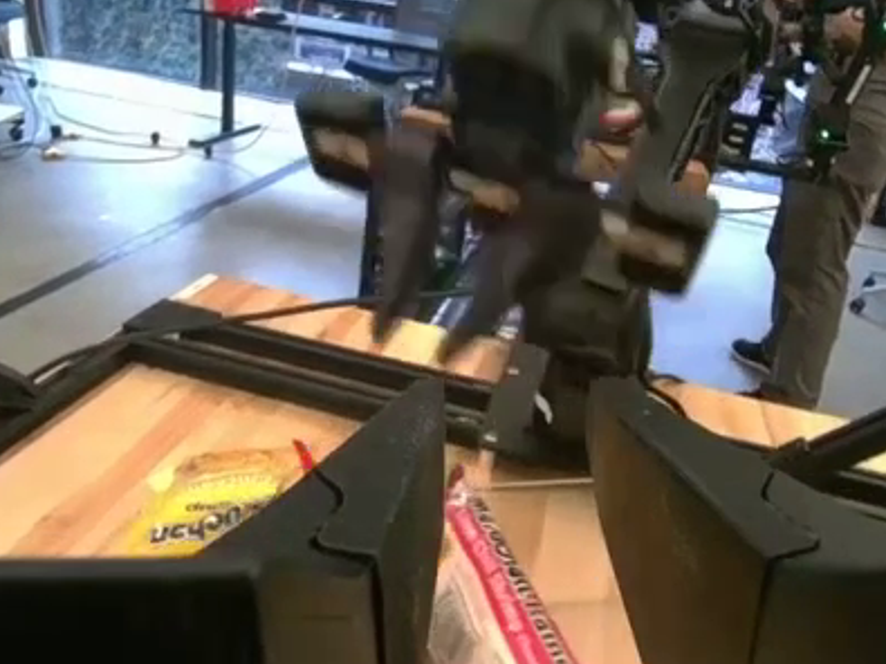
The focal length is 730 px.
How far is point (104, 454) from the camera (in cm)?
49.6
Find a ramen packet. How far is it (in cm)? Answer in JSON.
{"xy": [218, 490], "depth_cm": 41.0}
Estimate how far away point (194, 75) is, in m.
4.89
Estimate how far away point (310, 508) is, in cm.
6.6
